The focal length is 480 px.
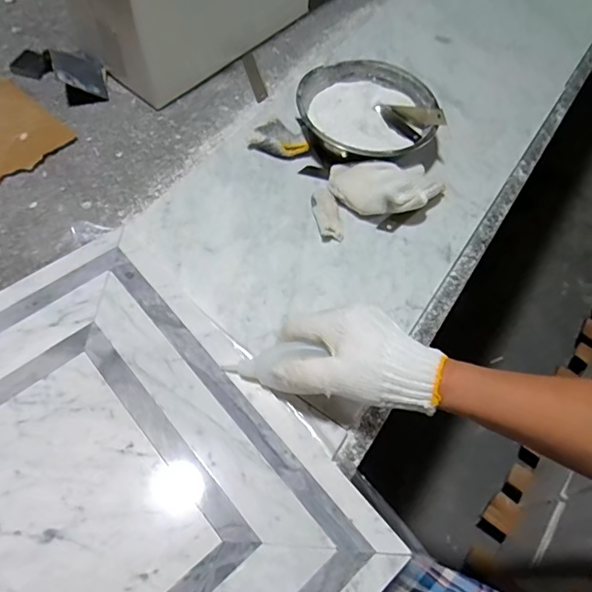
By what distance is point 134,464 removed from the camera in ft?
1.238

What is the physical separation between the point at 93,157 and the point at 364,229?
0.334 m

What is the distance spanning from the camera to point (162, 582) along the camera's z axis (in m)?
0.339

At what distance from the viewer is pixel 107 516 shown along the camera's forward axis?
0.356 metres

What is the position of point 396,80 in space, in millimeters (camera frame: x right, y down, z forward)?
(127, -273, 613)

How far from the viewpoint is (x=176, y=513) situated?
1.184ft

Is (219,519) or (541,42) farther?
(541,42)

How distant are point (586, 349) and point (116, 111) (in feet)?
4.225

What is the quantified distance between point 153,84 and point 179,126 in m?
0.056

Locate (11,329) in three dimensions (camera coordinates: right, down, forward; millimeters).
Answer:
(-252, 29, 427)

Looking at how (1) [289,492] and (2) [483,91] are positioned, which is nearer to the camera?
(1) [289,492]

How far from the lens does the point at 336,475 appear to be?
0.388 meters

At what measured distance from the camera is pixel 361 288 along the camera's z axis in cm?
49.4

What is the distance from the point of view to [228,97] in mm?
649

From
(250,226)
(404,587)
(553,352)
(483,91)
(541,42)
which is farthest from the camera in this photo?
(553,352)

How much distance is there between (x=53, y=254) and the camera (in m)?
0.500

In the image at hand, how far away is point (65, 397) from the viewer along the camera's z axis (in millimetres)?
402

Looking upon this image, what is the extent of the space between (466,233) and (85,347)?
1.357 feet

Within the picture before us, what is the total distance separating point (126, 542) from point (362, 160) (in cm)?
42.6

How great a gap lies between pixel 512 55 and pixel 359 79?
0.952 feet

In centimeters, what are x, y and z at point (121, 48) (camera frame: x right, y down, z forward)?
(-21.1, -30.0, 58.5)

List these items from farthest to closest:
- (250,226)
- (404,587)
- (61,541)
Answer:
(250,226) > (404,587) > (61,541)

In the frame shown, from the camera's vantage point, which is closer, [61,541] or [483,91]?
[61,541]
